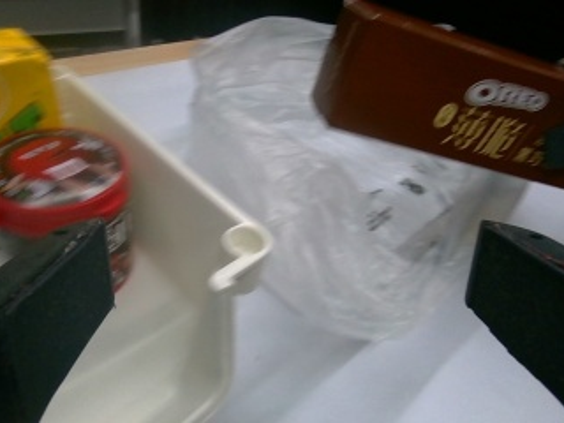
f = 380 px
the spot at (293,99) further than 500 millimeters from cam
Options: No | Yes
Answer: No
the spot at (353,372) further than 100 millimeters from cam
Options: Yes | No
Answer: Yes
the spot at (300,355) further than 100 millimeters from cam
Options: Yes | No
Answer: Yes
the spot at (154,358) further than 400 millimeters from cam
Options: No | Yes
Answer: No
the spot at (244,395) further than 300 millimeters from cam
Options: Yes | No
Answer: No
the spot at (9,36) further than 85 millimeters from cam
Options: Yes | No
Answer: Yes
Camera distance of the spot at (455,80)?
Options: 299 millimeters | 182 millimeters | 68 millimeters | 111 millimeters
Answer: 182 millimeters
Next, the distance between the spot at (293,99) and the spot at (300,355).
Options: 158 millimeters | 257 millimeters
Answer: 257 millimeters
